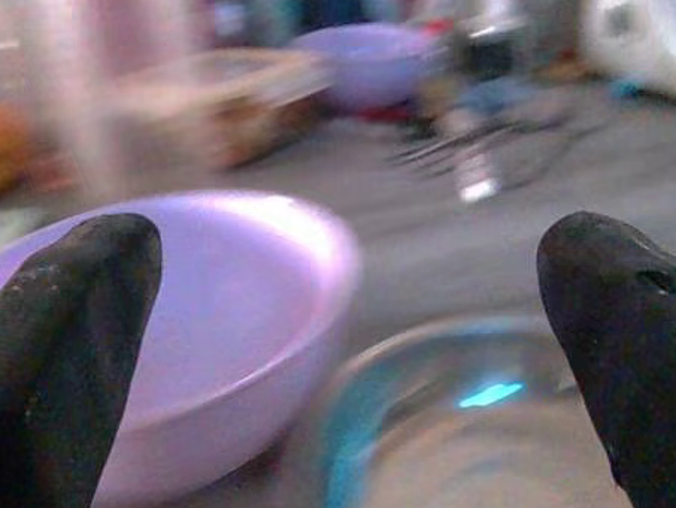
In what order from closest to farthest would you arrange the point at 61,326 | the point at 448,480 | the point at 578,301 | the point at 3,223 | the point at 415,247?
the point at 61,326
the point at 578,301
the point at 448,480
the point at 415,247
the point at 3,223

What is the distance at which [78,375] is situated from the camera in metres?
0.068

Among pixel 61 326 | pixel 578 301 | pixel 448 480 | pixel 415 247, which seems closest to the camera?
pixel 61 326

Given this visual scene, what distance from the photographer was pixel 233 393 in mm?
156

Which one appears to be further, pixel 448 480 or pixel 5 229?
pixel 5 229

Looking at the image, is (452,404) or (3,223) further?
(3,223)

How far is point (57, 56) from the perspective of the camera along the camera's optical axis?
0.957 feet

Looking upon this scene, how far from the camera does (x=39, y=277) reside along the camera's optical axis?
0.230 ft

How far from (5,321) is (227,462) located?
125 mm

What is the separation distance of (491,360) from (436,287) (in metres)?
0.085

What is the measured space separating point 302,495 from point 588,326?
12.2 centimetres

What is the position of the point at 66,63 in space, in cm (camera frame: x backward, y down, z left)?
(-29.5, -9.7, 13.9)

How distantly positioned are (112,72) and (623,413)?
30.8 centimetres

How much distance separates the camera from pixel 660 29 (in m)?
0.444

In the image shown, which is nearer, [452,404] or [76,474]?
[76,474]

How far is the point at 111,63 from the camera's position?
312mm

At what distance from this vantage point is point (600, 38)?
0.532 m

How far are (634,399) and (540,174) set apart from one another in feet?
1.135

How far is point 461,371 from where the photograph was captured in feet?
0.710

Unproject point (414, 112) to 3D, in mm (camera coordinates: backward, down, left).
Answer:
(-502, -119, -64)

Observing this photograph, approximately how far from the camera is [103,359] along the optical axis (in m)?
0.076

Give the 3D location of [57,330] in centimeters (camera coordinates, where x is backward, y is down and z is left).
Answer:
(-6.4, 0.8, 3.0)

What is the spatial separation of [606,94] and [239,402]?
1.546ft
